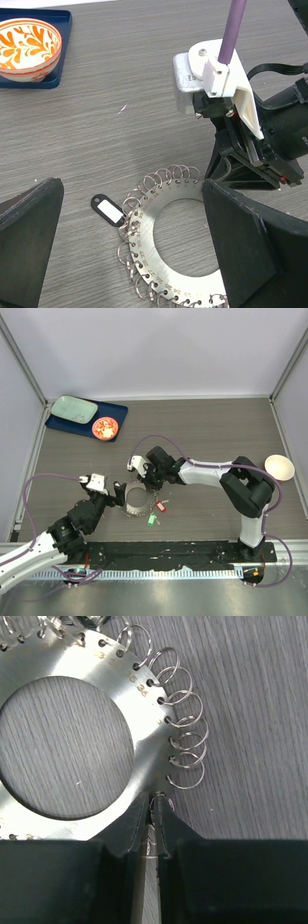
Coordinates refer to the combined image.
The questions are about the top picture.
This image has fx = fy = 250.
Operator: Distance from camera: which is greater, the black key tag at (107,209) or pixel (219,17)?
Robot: pixel (219,17)
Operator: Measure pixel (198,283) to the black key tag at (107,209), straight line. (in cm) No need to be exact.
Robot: approx. 12cm
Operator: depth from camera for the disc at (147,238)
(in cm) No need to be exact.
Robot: approx. 27cm
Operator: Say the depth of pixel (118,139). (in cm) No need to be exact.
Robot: approx. 34cm
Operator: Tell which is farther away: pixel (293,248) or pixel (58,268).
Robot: pixel (58,268)
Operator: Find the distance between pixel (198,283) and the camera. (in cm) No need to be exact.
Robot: approx. 25cm
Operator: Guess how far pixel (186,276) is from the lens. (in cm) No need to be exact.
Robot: approx. 25cm
